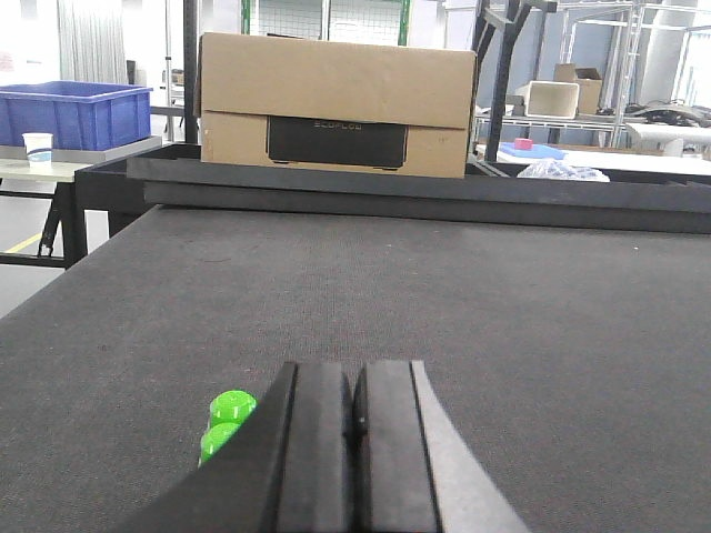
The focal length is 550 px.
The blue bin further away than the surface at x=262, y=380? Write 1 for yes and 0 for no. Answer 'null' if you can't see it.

1

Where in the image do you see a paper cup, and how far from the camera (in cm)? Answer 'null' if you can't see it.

x=36, y=146, 134 cm

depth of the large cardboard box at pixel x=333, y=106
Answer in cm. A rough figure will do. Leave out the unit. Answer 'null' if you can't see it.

91

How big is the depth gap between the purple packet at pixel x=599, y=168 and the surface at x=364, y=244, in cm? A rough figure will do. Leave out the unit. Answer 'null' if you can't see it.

null

